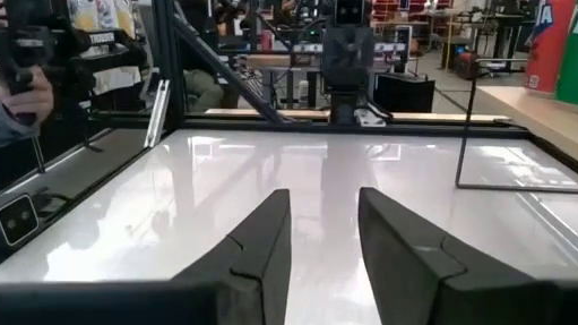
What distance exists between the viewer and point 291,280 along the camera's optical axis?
35.2 cm

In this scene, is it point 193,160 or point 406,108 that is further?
point 406,108

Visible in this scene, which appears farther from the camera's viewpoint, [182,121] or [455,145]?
[182,121]

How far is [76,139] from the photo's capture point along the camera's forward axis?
714 millimetres

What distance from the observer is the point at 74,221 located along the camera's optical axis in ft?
1.470

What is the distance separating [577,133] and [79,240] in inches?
19.61

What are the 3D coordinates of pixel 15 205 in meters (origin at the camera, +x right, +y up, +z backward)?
(-0.288, -0.045, -0.386)

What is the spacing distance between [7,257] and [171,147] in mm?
336

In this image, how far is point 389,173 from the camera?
57.0cm

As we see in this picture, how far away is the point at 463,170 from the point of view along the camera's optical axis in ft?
1.901

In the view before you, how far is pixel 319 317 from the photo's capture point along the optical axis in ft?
1.016

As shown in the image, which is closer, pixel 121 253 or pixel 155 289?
pixel 155 289

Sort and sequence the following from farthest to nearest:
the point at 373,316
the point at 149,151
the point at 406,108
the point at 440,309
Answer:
1. the point at 406,108
2. the point at 149,151
3. the point at 373,316
4. the point at 440,309

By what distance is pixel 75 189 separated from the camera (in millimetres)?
523

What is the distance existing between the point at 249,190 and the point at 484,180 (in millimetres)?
349

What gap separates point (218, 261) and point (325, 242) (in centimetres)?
35.2

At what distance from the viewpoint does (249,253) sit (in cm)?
6.8

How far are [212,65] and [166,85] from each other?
10.4 centimetres

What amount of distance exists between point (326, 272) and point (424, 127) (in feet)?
1.617

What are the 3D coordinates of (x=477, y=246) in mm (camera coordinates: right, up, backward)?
(205, -90, -396)

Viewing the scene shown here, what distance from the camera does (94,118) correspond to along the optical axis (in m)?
0.817

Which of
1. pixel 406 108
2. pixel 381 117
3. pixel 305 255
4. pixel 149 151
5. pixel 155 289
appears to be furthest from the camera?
pixel 406 108

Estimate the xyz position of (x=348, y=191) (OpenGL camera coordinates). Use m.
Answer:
(0.084, -0.041, -0.515)
